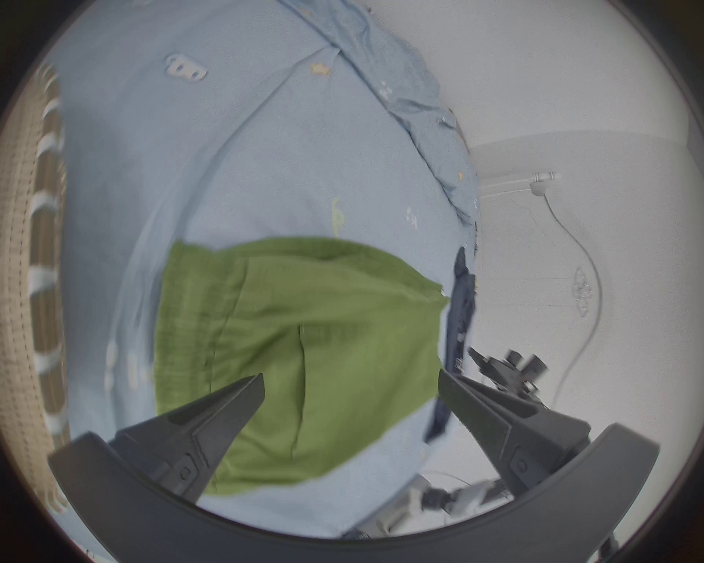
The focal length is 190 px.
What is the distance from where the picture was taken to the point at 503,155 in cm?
99.3

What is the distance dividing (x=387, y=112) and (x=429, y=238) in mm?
298

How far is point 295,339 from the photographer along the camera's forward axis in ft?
0.519

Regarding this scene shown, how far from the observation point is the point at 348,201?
0.229 m

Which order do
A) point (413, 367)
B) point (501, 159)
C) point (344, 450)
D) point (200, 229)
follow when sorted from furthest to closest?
1. point (501, 159)
2. point (413, 367)
3. point (344, 450)
4. point (200, 229)

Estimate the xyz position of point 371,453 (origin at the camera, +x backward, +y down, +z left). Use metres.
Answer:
(-0.261, 0.300, -0.036)

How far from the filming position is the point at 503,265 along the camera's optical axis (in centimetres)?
82.3

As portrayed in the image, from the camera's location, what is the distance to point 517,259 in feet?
2.551

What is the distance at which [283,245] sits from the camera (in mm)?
149

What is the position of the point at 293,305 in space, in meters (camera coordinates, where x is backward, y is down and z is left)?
(-0.156, 0.020, 0.048)

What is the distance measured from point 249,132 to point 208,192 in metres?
0.073

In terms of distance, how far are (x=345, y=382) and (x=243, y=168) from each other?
0.231 m

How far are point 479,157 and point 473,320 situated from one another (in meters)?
1.252

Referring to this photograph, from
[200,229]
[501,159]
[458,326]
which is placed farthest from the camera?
[501,159]

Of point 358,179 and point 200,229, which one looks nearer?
point 200,229

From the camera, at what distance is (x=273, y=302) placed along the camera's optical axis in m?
0.144

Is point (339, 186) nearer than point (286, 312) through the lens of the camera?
No

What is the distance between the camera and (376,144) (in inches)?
10.99

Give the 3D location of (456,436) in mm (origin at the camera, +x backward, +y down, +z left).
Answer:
(-688, 749, -511)

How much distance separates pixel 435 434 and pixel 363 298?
19.86 inches

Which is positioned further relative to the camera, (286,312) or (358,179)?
(358,179)

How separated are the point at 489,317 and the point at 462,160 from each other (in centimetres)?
72.6

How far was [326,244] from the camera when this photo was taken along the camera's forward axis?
0.599ft
